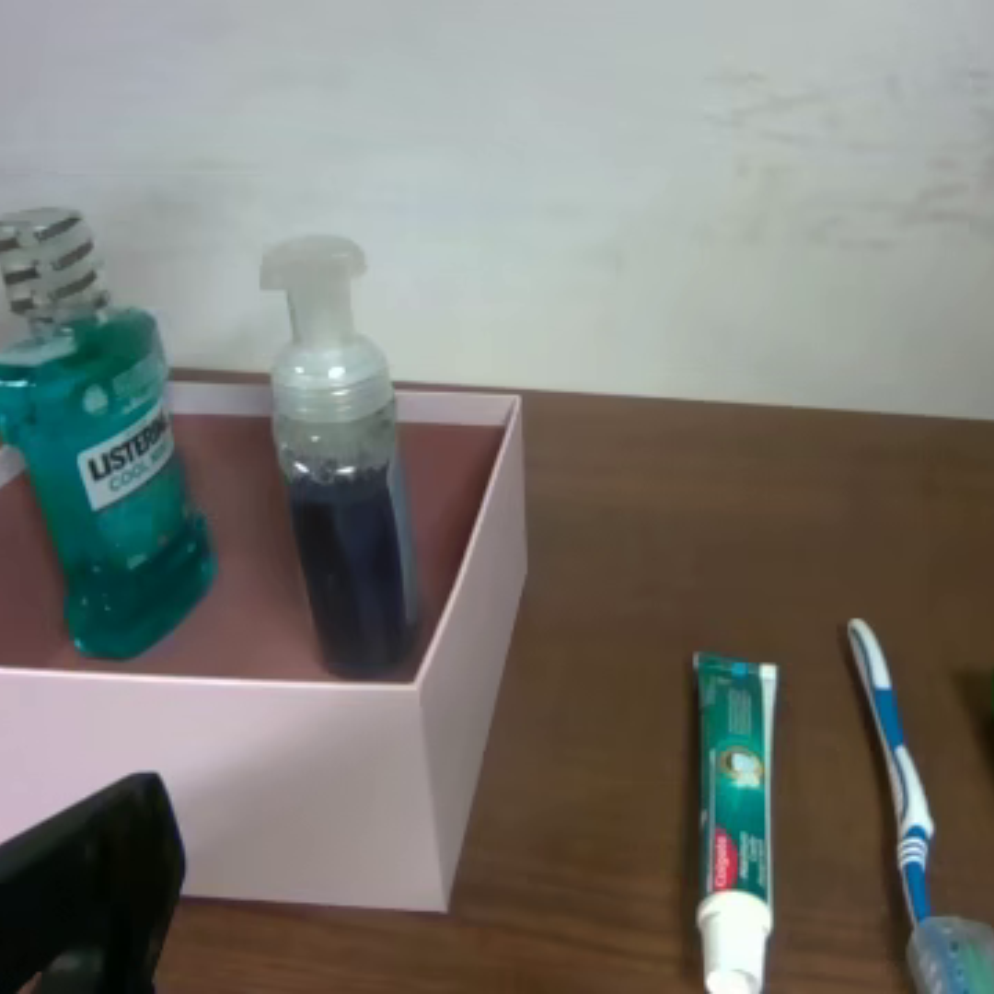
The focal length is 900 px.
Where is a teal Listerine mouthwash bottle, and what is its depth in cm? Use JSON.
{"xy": [73, 385], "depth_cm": 31.9}
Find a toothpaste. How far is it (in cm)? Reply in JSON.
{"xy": [735, 686], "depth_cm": 34.9}
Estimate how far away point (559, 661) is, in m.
0.38
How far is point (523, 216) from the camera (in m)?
0.58
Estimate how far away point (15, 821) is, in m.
0.26
